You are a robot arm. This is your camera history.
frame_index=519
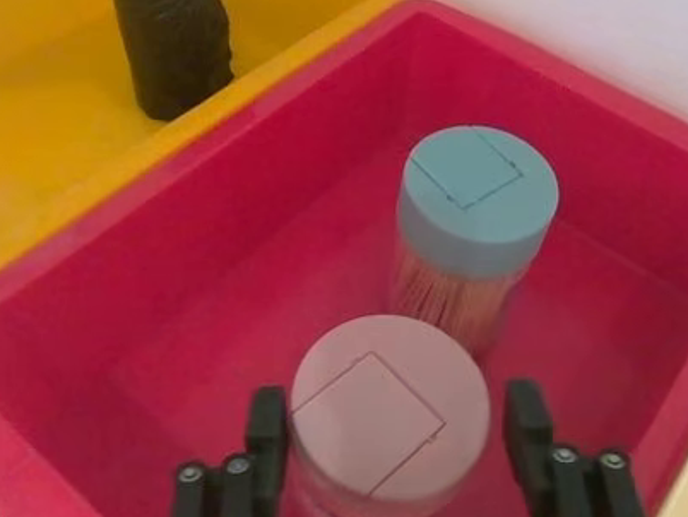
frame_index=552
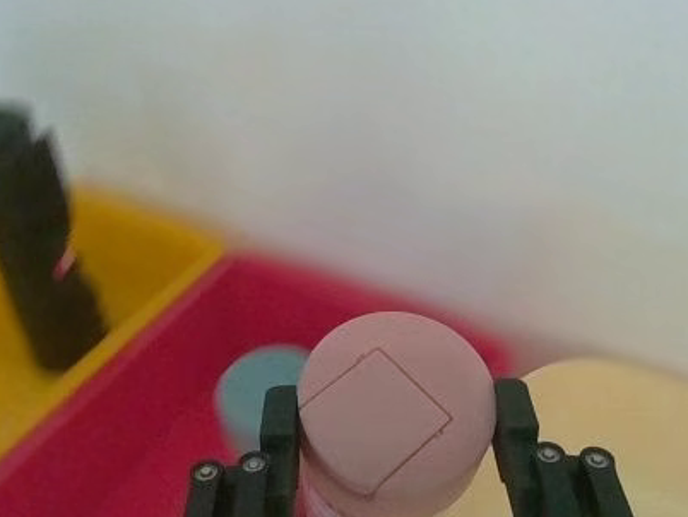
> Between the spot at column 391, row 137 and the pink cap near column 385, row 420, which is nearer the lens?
The pink cap near column 385, row 420.
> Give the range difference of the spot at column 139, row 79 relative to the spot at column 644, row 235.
~13.4 cm.
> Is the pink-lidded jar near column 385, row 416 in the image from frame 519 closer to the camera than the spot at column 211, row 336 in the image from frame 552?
Yes.
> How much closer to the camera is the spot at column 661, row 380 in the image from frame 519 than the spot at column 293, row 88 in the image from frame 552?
12.0 cm.
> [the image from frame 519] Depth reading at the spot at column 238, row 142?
~23.7 cm.
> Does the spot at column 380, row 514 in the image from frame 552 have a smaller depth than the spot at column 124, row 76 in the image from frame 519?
Yes.
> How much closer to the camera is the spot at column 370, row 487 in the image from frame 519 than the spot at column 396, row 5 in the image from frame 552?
16.6 cm.
